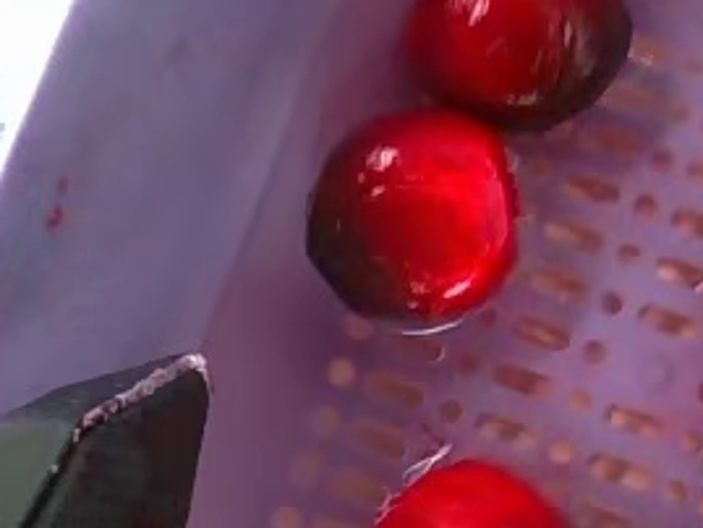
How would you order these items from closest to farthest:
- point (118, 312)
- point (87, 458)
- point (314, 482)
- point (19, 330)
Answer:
point (87, 458), point (19, 330), point (118, 312), point (314, 482)

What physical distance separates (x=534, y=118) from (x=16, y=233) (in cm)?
7.4

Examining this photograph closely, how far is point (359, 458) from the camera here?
6.18 inches

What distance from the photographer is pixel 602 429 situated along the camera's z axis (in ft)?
0.49

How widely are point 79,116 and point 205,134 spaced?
3.4 centimetres

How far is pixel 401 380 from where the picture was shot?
15.7cm

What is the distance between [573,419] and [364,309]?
0.04m

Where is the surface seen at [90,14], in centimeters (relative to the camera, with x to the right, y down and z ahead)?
(-2.5, -2.4, 10.6)

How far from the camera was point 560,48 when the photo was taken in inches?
5.51

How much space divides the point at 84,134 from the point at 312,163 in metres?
0.05

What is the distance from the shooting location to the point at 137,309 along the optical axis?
13.8cm

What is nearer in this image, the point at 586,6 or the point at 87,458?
the point at 87,458

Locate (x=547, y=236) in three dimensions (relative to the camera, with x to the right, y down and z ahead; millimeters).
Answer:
(30, -4, 155)

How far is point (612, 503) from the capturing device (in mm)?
149

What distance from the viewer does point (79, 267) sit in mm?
119

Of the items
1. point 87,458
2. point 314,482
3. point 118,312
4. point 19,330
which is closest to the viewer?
point 87,458

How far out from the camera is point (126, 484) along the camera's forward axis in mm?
83

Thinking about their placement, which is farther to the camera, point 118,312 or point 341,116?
point 341,116

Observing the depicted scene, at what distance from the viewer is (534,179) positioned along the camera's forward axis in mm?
156

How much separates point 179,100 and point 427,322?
0.04 meters

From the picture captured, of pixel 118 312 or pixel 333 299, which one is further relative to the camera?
pixel 333 299

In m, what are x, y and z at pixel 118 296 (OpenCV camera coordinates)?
(-0.029, 0.004, 0.131)
